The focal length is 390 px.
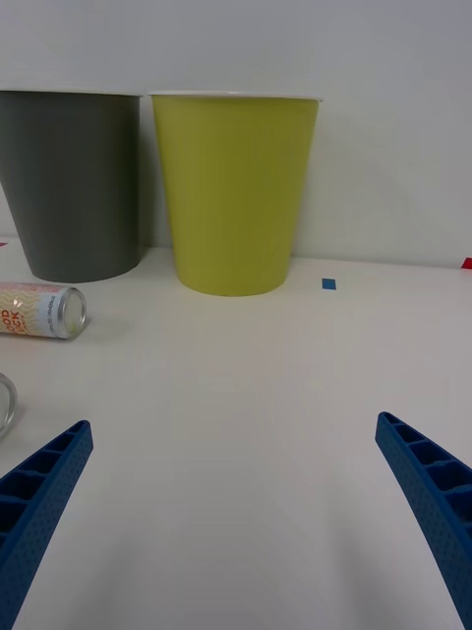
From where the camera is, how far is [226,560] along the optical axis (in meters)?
0.21

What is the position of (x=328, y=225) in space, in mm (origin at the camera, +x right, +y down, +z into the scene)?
(152, -145, 620)

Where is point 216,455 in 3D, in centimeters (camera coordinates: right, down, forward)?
(-1.3, 9.8, 27.2)

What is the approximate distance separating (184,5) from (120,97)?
17.9 cm

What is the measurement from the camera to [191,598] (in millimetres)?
191

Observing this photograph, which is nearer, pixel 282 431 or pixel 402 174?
pixel 282 431

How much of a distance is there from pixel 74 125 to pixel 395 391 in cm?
43.0

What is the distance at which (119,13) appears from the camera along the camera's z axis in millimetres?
516

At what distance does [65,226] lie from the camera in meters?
0.48

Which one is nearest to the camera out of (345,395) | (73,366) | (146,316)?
(345,395)

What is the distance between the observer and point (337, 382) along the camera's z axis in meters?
0.35

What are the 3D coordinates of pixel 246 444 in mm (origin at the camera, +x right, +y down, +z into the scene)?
(9, 94, 281)

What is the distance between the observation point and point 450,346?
16.11 inches

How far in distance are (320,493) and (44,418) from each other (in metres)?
0.21

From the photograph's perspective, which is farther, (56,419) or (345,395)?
(345,395)

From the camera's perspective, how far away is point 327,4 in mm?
485

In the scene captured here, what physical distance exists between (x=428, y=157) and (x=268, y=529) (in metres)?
0.55

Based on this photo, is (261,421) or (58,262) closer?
(261,421)

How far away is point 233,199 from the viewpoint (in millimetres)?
436

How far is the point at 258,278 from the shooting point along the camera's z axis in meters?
0.50

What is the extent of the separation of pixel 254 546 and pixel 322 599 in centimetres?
4.2

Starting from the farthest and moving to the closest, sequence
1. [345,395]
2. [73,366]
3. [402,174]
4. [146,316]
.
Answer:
1. [402,174]
2. [146,316]
3. [73,366]
4. [345,395]
